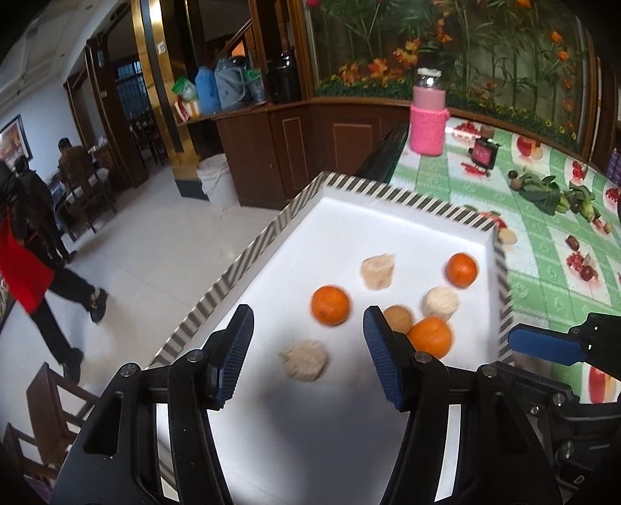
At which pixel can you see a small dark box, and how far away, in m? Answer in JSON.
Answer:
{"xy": [483, 152], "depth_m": 0.364}

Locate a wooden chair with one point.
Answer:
(47, 404)

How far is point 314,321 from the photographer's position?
18.5 cm

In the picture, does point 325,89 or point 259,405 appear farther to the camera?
point 325,89

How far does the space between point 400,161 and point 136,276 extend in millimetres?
1711

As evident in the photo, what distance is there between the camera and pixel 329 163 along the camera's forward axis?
56.72 inches

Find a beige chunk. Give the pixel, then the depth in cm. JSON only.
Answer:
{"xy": [305, 359], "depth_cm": 14.8}

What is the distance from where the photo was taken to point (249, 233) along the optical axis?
1518mm

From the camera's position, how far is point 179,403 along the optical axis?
0.052 m

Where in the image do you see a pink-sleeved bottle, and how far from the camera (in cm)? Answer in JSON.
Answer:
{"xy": [427, 117], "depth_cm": 36.8}

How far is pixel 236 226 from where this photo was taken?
1.590 m

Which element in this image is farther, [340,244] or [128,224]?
[128,224]

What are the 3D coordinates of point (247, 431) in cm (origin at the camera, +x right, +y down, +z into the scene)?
(-4.0, 12.0, 12.5)

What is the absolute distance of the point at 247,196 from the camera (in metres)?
1.675

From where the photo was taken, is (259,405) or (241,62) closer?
(259,405)

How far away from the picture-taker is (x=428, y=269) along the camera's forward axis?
0.212 meters

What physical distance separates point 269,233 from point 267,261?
28mm

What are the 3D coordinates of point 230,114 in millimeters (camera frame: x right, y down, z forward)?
(-462, -841, 1209)

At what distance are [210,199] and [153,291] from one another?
862mm

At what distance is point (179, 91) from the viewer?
1.221 meters

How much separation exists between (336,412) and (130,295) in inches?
63.84
